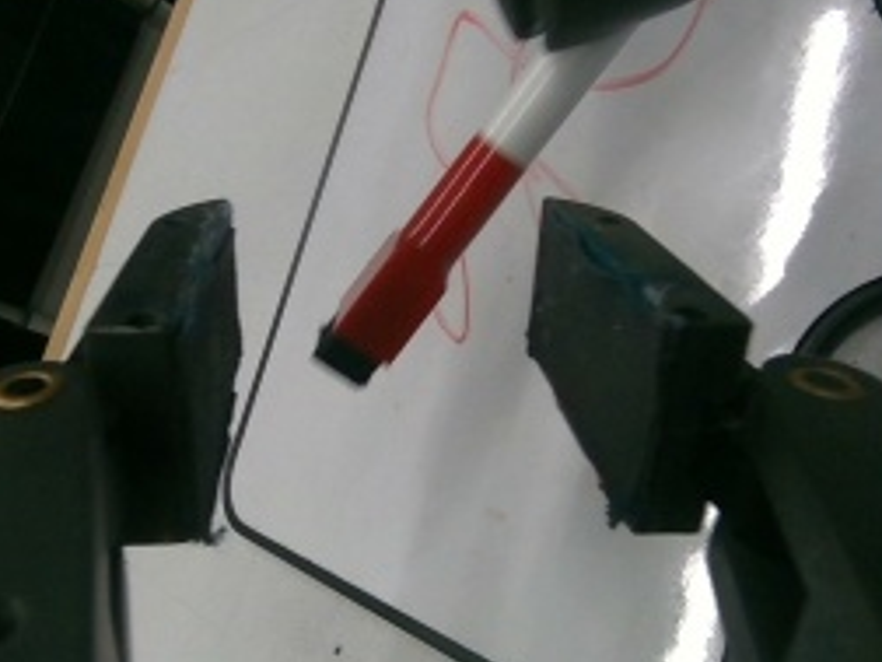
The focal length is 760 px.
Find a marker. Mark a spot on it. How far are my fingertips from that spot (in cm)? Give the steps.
Where the fingertips would meet: pixel (380, 279), depth ≈ 10.8 cm
Marker: pixel (393, 292), depth ≈ 12.4 cm
Ahead = object depth - fingertip depth = 12.4 - 10.8 = 1.6 cm
Right of the fingertips ≈ 0.3 cm
Down from the fingertips ≈ 0.1 cm
Straight-line distance = √(ahead² + right² + down²) = √(1.6² + 0.3² + 0.1²) = 1.6 cm
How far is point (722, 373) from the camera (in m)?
0.077
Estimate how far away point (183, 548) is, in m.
0.250
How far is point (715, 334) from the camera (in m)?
0.075
